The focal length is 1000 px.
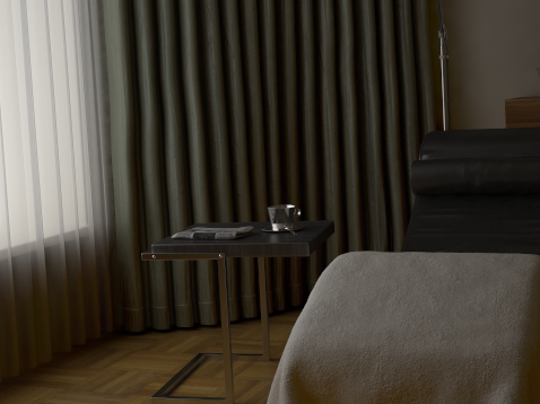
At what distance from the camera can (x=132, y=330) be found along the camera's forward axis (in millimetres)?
4169

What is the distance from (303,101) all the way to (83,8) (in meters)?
1.08

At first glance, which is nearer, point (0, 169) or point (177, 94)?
point (0, 169)

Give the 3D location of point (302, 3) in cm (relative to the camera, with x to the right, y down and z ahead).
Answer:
(14, -88, 439)

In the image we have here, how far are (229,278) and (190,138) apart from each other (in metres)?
0.62

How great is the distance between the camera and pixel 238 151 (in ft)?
14.0

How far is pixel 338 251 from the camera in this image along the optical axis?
456 centimetres

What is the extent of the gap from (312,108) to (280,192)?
0.40m

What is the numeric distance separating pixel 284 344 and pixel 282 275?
56cm

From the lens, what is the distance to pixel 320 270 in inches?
183

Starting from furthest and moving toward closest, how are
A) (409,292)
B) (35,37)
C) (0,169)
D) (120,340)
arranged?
(120,340) → (35,37) → (0,169) → (409,292)

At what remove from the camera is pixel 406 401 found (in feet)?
7.82

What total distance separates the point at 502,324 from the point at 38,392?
5.67 feet

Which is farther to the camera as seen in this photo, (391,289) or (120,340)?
(120,340)

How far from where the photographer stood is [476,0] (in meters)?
4.72

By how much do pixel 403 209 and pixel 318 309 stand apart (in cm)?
204

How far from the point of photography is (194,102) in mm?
4143

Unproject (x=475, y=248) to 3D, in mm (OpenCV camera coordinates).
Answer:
(704, 160, 3481)

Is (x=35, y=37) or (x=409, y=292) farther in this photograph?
(x=35, y=37)

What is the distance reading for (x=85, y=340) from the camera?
12.8 feet

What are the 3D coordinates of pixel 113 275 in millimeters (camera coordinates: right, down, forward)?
(-658, 310, 4179)

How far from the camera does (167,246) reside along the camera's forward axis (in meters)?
3.21

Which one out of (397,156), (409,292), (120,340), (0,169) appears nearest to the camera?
(409,292)
